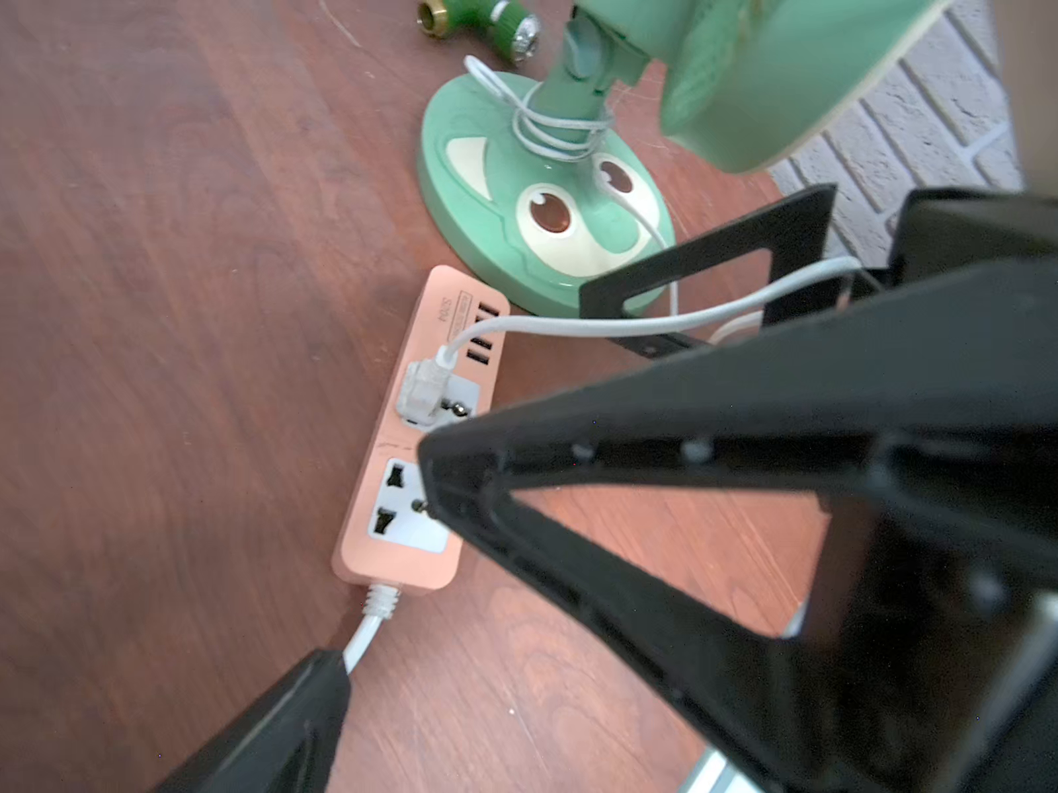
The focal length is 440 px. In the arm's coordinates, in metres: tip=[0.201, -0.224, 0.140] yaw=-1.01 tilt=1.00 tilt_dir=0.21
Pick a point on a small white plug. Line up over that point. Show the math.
Small white plug: pixel (424, 392)
Going straight down, the gripper lands at: (423, 643)
Gap right in the image ~ -0.018 m
Gap up in the image ~ 0.102 m
Image right, in the arm's axes = (cos(yaw), sin(yaw)) = (cos(-1.01), sin(-1.01)) = (0.532, -0.847)
Image up, in the arm's axes = (-sin(yaw), cos(yaw)) = (0.847, 0.532)
Move = gap right * image right + gap up * image up = -0.018 * (0.532, -0.847) + 0.102 * (0.847, 0.532) = (0.077, 0.070) m
New position = tip + move = (0.201, -0.224) + (0.077, 0.070) = (0.278, -0.154) m
Distance to move = sqrt(0.077**2 + 0.070**2) = 0.104 m
Lined up to begin with (within 0.02 m)? 0.104 >= 0.02, so no
